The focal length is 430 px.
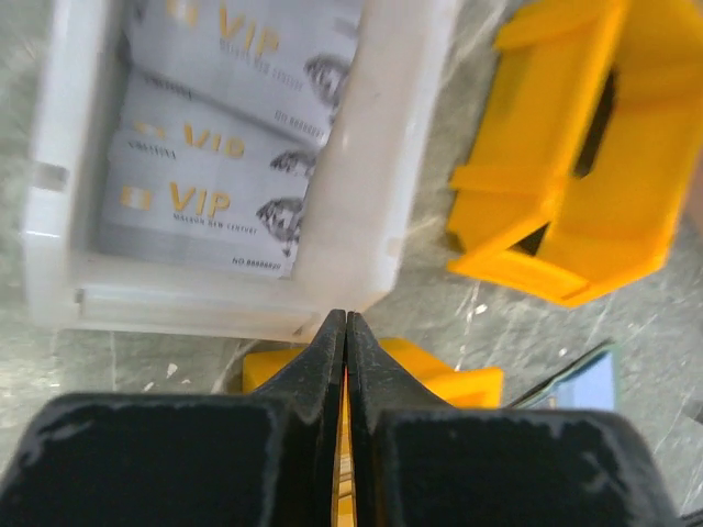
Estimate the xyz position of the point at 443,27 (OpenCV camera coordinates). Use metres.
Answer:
(0.034, -0.089, 0.158)

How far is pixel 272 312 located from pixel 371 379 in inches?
4.33

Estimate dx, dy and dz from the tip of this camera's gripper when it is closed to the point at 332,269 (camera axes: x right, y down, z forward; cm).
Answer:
(-1.0, -1.7, 4.7)

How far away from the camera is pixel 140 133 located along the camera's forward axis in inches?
6.90

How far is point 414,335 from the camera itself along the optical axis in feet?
0.928

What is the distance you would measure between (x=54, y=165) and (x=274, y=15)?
116 millimetres

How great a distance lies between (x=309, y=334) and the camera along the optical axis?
0.201m

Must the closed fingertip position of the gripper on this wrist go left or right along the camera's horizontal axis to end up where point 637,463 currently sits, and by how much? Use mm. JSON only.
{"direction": "right", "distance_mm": 19}

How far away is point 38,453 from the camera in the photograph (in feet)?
0.101

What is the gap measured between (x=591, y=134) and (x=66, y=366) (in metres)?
0.337

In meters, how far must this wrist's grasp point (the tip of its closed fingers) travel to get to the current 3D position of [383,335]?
0.126

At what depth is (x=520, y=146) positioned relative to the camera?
9.27 inches

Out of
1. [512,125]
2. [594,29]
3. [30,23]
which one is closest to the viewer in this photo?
[30,23]

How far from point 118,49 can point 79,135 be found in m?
0.070

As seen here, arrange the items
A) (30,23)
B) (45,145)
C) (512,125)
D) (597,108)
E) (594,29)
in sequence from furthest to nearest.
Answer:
(597,108) → (512,125) → (594,29) → (30,23) → (45,145)

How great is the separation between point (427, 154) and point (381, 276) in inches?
4.78

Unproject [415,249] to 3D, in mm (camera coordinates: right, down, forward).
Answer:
(41, -10, 270)

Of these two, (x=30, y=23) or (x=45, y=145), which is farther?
(x=30, y=23)

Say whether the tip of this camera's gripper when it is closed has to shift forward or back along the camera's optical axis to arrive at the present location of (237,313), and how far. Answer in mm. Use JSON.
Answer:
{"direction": "forward", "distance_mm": 32}

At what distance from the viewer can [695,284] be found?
452mm

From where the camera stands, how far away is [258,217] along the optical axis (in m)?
0.210

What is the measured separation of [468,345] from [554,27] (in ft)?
0.664

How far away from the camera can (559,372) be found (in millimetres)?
368

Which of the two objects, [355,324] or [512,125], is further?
[512,125]

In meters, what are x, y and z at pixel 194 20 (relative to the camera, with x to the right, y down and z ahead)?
(-0.061, -0.097, 0.167)

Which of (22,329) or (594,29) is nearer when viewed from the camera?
(22,329)

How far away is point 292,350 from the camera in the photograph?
238mm
